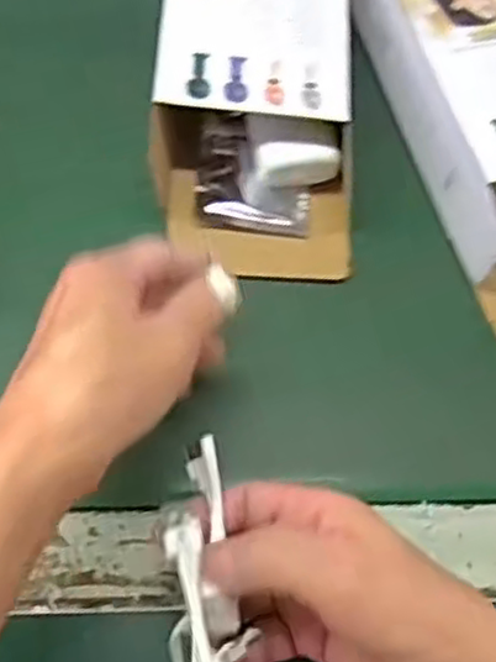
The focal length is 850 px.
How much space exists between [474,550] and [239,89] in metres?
0.249

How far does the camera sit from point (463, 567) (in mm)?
381

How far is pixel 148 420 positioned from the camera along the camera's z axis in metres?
0.294

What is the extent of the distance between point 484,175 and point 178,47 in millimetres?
167

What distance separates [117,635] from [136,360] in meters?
0.193

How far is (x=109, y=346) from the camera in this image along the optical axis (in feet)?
0.948

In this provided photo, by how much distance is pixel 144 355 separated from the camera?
0.294 meters

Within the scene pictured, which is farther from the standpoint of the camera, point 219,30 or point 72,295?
point 219,30

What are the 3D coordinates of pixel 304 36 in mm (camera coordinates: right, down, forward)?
(29, -154, 446)

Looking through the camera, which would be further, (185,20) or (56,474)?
(185,20)

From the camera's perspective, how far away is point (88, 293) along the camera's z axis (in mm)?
307

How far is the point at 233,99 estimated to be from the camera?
42.6 cm

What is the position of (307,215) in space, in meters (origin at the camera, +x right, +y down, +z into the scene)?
(0.032, -0.062, 0.459)

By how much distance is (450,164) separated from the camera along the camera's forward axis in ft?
1.471

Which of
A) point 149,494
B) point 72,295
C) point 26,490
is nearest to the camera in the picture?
point 26,490

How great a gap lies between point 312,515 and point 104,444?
0.299 feet

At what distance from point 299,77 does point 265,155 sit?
4.2 cm

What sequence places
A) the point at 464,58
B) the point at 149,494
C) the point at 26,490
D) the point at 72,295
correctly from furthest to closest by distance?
the point at 464,58 → the point at 149,494 → the point at 72,295 → the point at 26,490

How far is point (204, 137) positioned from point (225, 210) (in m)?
0.046

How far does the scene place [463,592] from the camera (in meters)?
0.295

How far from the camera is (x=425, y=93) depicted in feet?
1.495

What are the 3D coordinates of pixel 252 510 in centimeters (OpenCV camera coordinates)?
(0.2, 7.2, 33.9)

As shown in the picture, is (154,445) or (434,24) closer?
(154,445)
